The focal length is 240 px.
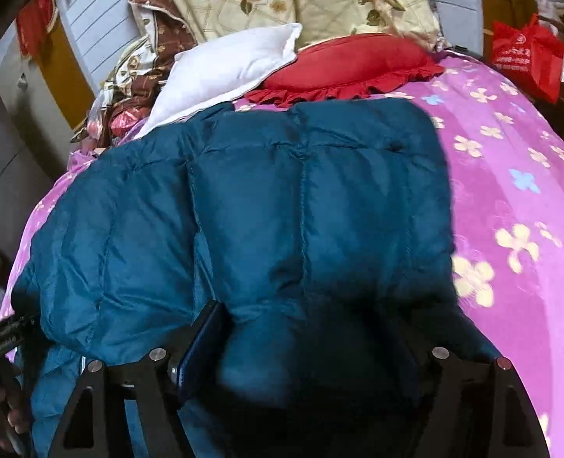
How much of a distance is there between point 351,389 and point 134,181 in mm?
163

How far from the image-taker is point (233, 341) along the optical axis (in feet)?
0.312

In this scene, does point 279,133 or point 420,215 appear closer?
point 420,215

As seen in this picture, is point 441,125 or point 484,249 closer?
point 484,249

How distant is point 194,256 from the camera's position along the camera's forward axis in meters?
0.119

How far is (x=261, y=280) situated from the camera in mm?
107

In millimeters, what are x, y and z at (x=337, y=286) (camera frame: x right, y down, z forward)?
(25, 26, 106)

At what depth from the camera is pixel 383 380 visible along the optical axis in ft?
0.243

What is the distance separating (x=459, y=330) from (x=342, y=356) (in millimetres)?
56

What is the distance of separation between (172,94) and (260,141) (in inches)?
20.63

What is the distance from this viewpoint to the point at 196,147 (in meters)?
0.141

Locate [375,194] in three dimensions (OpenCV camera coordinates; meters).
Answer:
(0.047, -0.018, 0.114)

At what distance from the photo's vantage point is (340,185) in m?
0.114

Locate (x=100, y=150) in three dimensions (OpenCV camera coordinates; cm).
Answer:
(-67.5, -30.0, 67.1)

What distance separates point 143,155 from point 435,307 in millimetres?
199

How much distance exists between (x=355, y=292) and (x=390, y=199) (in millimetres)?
51

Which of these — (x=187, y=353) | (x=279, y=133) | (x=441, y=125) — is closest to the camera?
(x=187, y=353)

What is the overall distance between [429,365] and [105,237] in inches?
6.76

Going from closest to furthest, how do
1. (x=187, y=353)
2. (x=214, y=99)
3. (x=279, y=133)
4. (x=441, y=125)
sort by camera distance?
(x=187, y=353) < (x=279, y=133) < (x=441, y=125) < (x=214, y=99)

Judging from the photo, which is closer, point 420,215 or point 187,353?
point 187,353

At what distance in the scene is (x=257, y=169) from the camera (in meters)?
0.124

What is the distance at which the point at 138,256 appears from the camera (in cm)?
11.1

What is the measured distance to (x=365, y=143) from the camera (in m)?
0.126
